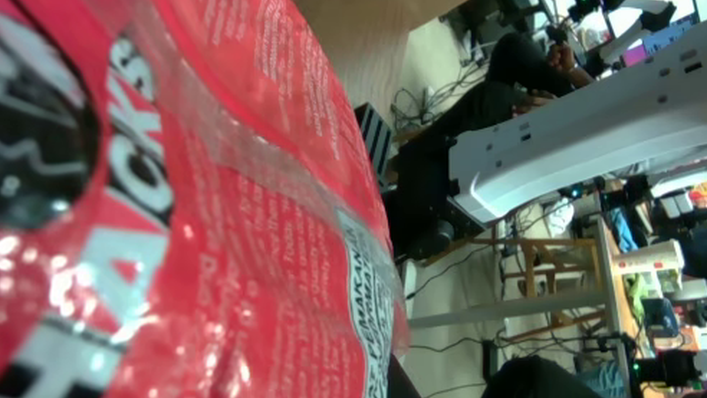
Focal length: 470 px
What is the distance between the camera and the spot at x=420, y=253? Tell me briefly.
Depth: 40.4 cm.
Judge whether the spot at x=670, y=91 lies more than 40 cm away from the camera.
no
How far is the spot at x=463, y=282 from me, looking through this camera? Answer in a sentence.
The depth is 238.3 cm.
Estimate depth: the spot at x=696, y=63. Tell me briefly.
About 28.8 cm from the camera.
